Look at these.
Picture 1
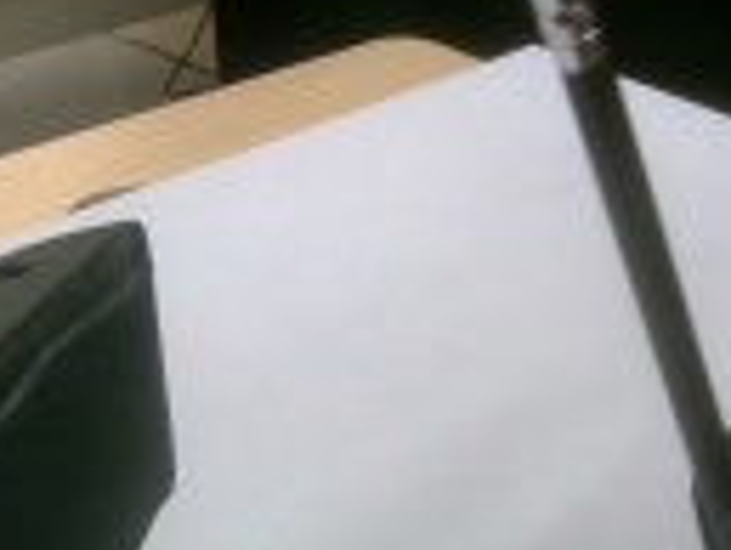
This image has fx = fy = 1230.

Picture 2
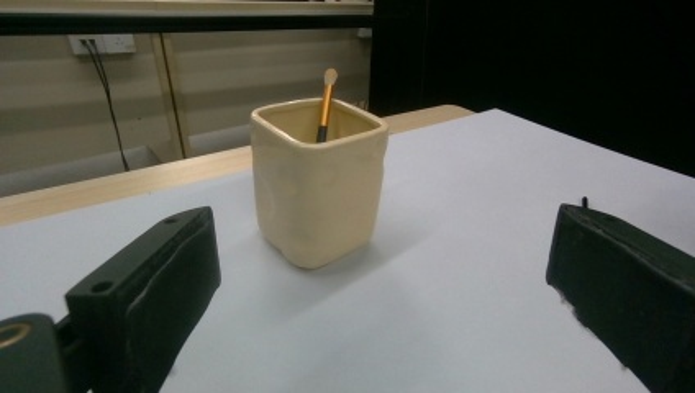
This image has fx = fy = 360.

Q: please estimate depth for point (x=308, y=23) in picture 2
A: 1124 millimeters
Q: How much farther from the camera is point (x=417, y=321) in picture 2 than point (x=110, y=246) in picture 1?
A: 153 millimeters
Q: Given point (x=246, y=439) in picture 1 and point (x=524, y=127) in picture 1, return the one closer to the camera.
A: point (x=246, y=439) in picture 1
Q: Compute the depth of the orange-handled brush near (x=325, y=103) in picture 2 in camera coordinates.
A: 292 millimeters
